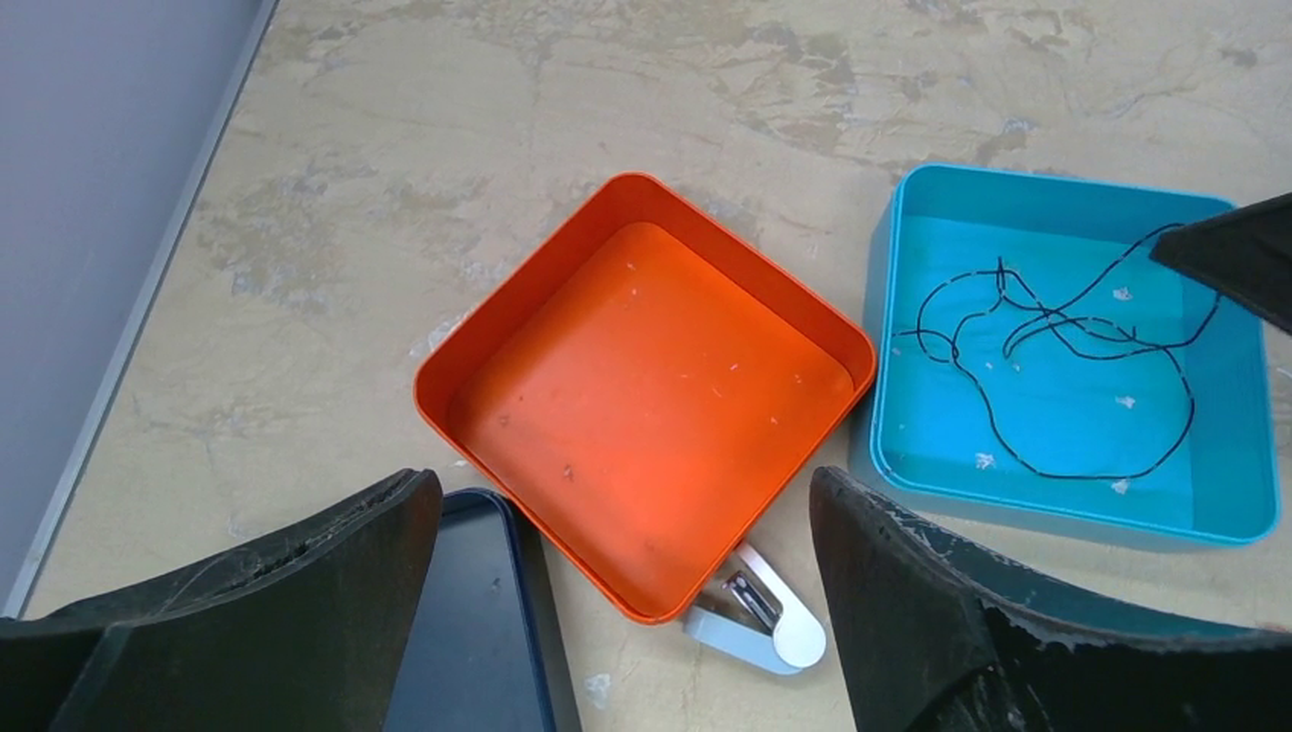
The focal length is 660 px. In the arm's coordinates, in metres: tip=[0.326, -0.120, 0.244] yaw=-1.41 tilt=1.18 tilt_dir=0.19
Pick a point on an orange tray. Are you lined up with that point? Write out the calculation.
Orange tray: at (502, 305)
Going straight down, the gripper lands at: (665, 560)
Offset right in the picture ≈ -0.089 m
Offset up in the picture ≈ 0.134 m
Picture right, in the arm's axes = (cos(yaw), sin(yaw)) = (cos(-1.41), sin(-1.41)) = (0.160, -0.987)
Picture up, in the arm's axes = (-sin(yaw), cos(yaw)) = (0.987, 0.160)
Move = offset right × picture right + offset up × picture up = -0.089 × (0.160, -0.987) + 0.134 × (0.987, 0.160) = (0.118, 0.109) m
Target = tip + move = (0.326, -0.120) + (0.118, 0.109) = (0.444, -0.011) m
Length of the move = √(0.118² + 0.109²) = 0.161 m
Lined up (within 0.02 m)? 0.161 ≥ 0.02, so no
